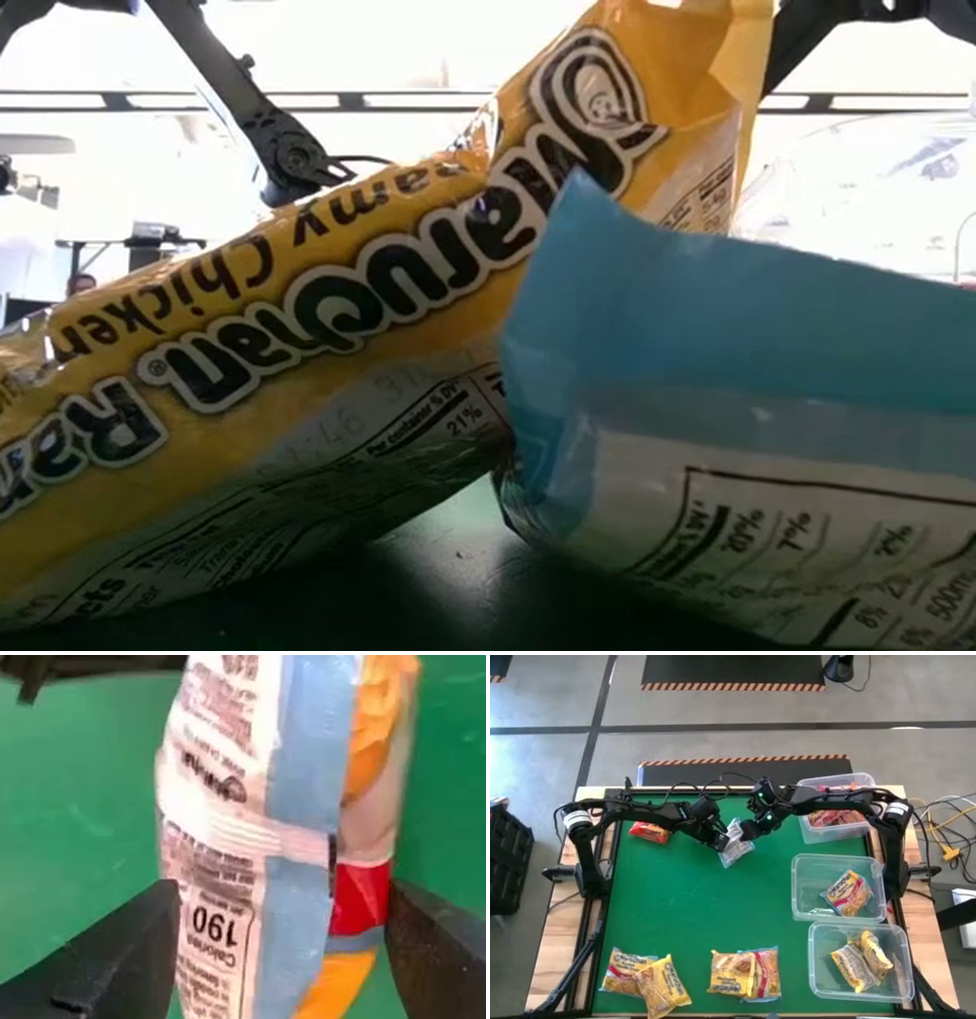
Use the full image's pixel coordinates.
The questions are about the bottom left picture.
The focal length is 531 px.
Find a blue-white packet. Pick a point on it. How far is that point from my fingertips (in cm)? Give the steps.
Where the fingertips would meet: at (293, 911), depth ≈ 10.9 cm
Blue-white packet: at (246, 806), depth ≈ 9.6 cm
Forward = object depth − fingertip depth = 9.6 − 10.9 = -1.3 cm
Right of the fingertips ≈ -1.0 cm
Down from the fingertips ≈ -2.1 cm
Straight-line distance = √(forward² + right² + down²) = √((-1.3)² + (-1.0)² + (-2.1)²) = 2.7 cm
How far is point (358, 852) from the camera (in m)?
0.098
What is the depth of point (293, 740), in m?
0.089
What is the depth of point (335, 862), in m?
0.094
